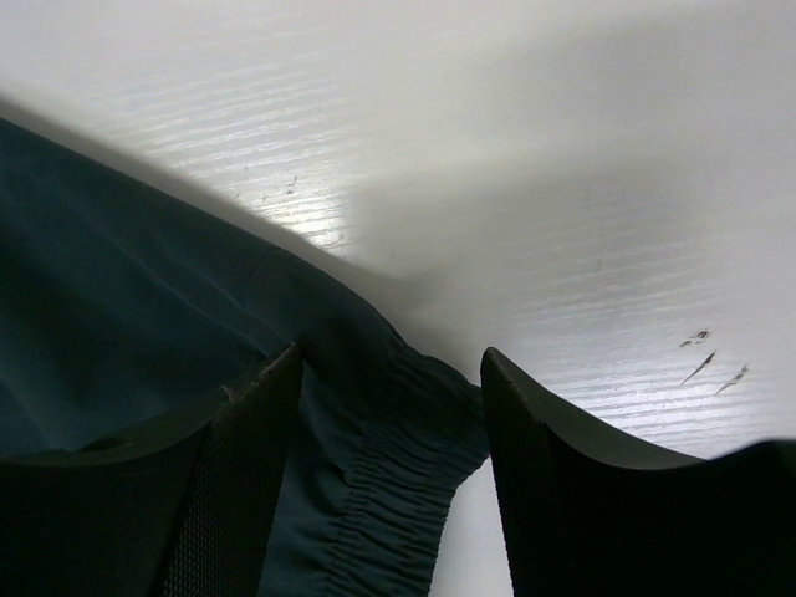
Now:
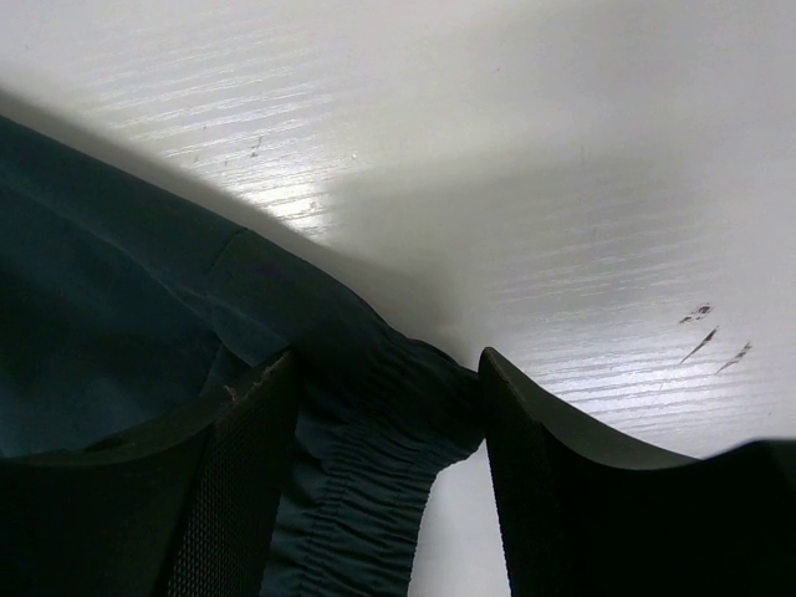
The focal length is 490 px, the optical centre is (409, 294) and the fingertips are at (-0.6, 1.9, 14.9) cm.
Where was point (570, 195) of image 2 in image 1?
[577, 227]
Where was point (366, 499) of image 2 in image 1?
[387, 510]
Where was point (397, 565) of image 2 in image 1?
[417, 575]
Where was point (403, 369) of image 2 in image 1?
[413, 378]
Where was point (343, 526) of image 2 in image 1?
[366, 535]
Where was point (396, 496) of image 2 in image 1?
[416, 509]
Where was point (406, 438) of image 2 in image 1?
[420, 448]
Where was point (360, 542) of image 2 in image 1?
[382, 552]
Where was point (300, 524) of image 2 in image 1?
[326, 531]
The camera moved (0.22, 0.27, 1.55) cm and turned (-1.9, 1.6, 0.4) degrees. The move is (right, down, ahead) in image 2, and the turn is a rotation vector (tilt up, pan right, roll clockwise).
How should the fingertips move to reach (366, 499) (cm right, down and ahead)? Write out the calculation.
In image 1: (387, 510)
Lens distortion: small, but the parallax is too slight for a reliable depth
Estimated depth ≈ 16.9 cm
Right of the camera = (x - centre x) × depth / focal length = (366 - 409) × 16.9 / 490 = -1.5 cm
Down from the camera = (y - centre y) × depth / focal length = (499 - 294) × 16.9 / 490 = 7.1 cm
From the fingertips = (right, down, depth) - fingertips = (-1.5, 7.1, 16.9) - (-0.6, 1.9, 14.9) = (-0.9, 5.2, 2.0) cm
Would closing now pinch that exact spot? no
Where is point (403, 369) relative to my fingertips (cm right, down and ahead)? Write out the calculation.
In image 1: (413, 378)
Lens distortion: small
With the camera's turn undone = (413, 378) rotated by (1.9, -1.6, -0.4) degrees = (400, 361)
Shift in y = 361 - 369 = -8 px, too small to triangulate
Estimated depth ≈ 16.1 cm
Right of the camera = (x - centre x) × depth / focal length = (403 - 409) × 16.1 / 490 = -0.2 cm
Down from the camera = (y - centre y) × depth / focal length = (369 - 294) × 16.1 / 490 = 2.5 cm
From the fingertips = (right, down, depth) - fingertips = (-0.2, 2.5, 16.1) - (-0.6, 1.9, 14.9) = (0.4, 0.6, 1.2) cm
Would closing now pinch that exact spot? maybe
